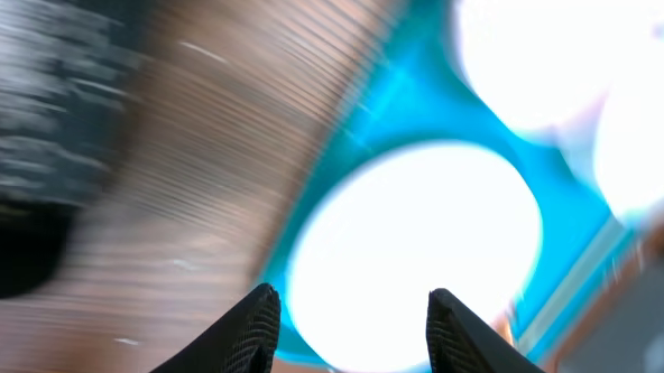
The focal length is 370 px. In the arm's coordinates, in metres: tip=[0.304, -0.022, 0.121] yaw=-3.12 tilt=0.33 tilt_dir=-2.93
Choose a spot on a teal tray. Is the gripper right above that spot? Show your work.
Teal tray: pixel (416, 105)
Where the gripper would land: (280, 148)
Error right in the picture ~ 0.083 m
Error up in the picture ~ 0.021 m
Picture right, in the arm's axes = (cos(yaw), sin(yaw)) = (cos(-3.12), sin(-3.12)) = (-1.000, -0.022)
Picture up, in the arm's axes = (-sin(yaw), cos(yaw)) = (0.022, -1.000)
Move = error right * picture right + error up * picture up = 0.083 * (-1.000, -0.022) + 0.021 * (0.022, -1.000) = (-0.083, -0.023) m
New position = tip + move = (0.304, -0.022) + (-0.083, -0.023) = (0.221, -0.045) m
Length of the move = sqrt((-0.083)**2 + (-0.023)**2) = 0.086 m
Lined up (within 0.02 m)? 0.086 >= 0.02, so no
